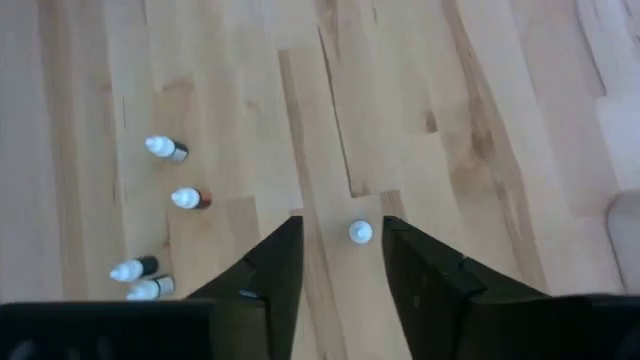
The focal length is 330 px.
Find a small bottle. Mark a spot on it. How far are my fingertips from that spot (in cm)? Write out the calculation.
Where the fingertips would meet: pixel (349, 234), depth ~ 10.9 cm
Small bottle: pixel (165, 148), depth ~ 28.1 cm
Ahead = object depth - fingertip depth = 28.1 - 10.9 = 17.2 cm
Right of the fingertips ~ -14.3 cm
Down from the fingertips ~ -4.5 cm
Distance = sqrt(ahead**2 + right**2 + down**2) = sqrt(17.2**2 + (-14.3)**2 + (-4.5)**2) = 22.8 cm
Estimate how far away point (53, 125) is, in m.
0.34
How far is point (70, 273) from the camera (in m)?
0.31
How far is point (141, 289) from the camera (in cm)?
26.6
